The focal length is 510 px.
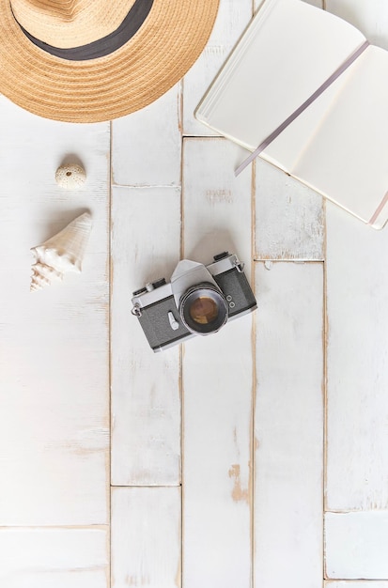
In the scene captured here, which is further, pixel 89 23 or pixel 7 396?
pixel 7 396

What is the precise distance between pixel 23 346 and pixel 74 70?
0.51 meters

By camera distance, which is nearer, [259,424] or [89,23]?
[89,23]

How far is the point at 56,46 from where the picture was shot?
84 cm

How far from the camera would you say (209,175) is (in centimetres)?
97

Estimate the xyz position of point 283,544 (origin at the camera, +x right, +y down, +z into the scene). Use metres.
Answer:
(0.18, 0.49, 0.99)

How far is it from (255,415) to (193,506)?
0.22 m

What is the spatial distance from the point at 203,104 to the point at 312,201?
28 cm

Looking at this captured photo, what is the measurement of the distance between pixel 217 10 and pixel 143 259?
0.48 m

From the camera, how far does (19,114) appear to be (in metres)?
0.96

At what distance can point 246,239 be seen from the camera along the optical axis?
38.5 inches

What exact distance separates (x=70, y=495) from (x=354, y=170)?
82cm

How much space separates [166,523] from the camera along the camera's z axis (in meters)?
0.99

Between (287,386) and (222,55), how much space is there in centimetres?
65

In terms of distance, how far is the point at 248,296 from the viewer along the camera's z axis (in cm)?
95

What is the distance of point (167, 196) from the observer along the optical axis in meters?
0.97

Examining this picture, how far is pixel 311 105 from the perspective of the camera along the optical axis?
0.93 metres

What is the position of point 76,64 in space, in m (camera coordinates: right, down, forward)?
(-0.20, -0.39, 0.86)

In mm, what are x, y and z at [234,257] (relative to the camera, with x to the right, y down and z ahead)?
(75, -67, 939)

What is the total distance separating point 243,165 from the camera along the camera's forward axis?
0.96 metres
